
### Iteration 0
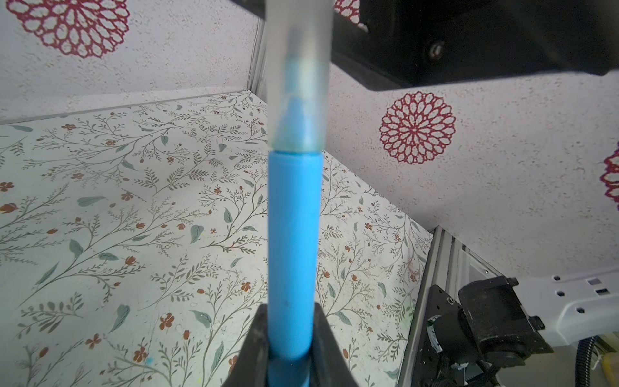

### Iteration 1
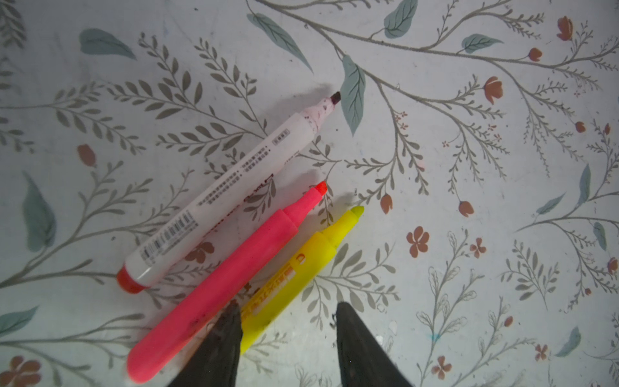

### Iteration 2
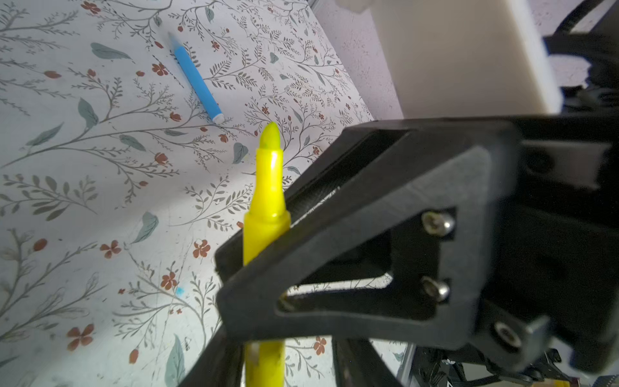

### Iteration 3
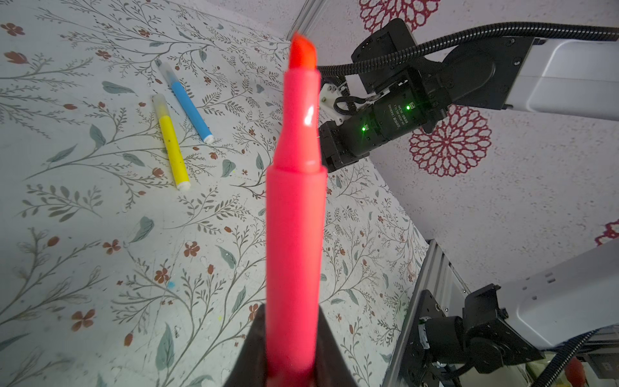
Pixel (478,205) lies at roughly 547 millimeters from the camera.
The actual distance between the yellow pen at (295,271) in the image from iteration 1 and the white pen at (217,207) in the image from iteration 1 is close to 47 millimeters.
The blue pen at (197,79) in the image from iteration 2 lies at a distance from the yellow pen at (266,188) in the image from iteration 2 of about 260 millimeters.
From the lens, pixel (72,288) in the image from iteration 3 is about 171 millimeters away.
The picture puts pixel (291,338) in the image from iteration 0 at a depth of 66 millimeters.
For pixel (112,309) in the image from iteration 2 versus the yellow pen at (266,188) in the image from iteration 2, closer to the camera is the yellow pen at (266,188) in the image from iteration 2.
